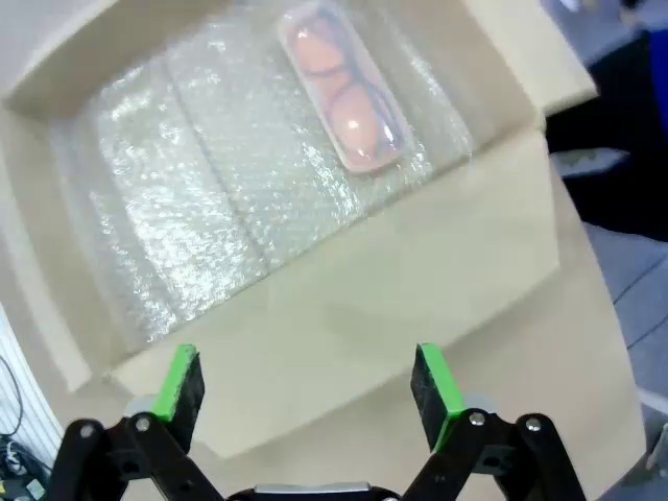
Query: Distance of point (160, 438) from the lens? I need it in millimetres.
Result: 82 millimetres
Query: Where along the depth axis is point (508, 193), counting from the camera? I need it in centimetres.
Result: 23.4 centimetres
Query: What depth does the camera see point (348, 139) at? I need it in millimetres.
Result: 289 millimetres
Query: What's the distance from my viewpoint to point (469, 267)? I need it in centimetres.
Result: 25.4 centimetres
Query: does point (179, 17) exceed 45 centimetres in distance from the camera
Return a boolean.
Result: False
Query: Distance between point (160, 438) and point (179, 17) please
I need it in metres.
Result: 0.335 metres
